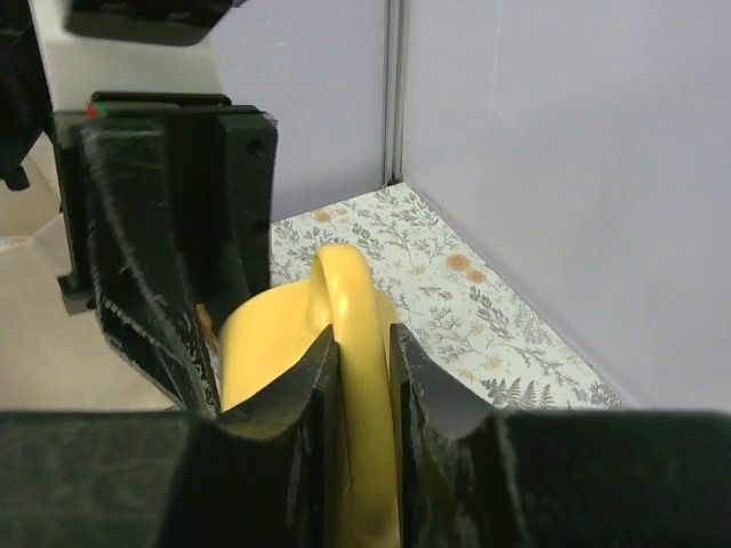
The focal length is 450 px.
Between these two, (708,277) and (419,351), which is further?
(708,277)

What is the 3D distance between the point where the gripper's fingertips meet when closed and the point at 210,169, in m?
0.090

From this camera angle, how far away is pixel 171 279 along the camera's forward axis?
158mm

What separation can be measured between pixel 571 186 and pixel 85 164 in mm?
522

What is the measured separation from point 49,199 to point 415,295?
532 mm

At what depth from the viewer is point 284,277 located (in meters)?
0.706

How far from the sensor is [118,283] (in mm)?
164

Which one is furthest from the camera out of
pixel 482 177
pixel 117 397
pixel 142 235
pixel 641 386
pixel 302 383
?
pixel 482 177

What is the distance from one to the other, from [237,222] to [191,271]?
4.2cm

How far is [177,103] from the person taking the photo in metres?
0.166

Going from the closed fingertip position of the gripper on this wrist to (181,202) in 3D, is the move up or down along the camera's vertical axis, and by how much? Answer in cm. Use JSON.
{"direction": "up", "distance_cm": 4.9}

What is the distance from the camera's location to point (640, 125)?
432 millimetres

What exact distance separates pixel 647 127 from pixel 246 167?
0.420 meters

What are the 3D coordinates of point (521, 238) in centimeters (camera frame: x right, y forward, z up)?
(21.9, 64.7, 5.9)

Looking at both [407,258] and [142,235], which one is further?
[407,258]

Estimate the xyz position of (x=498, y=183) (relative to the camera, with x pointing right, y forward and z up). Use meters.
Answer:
(0.187, 0.650, 0.139)

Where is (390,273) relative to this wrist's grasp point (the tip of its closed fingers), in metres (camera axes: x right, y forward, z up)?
(0.034, 0.566, 0.028)

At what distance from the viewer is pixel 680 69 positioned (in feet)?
1.260

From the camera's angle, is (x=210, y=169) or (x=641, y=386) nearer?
(x=210, y=169)

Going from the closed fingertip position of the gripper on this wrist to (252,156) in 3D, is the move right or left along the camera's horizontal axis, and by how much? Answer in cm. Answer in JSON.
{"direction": "left", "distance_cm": 4.3}

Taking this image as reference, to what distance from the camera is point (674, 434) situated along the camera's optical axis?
3.2 centimetres

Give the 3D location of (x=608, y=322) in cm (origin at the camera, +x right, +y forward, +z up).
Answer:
(29.8, 55.6, -5.5)

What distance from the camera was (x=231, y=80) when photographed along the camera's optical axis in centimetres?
66.2

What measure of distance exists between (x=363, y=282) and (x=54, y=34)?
0.427 ft

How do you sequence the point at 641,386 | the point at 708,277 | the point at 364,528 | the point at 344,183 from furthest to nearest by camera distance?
the point at 344,183 → the point at 641,386 → the point at 708,277 → the point at 364,528

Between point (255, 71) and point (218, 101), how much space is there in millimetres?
561

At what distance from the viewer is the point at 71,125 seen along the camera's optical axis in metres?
0.145
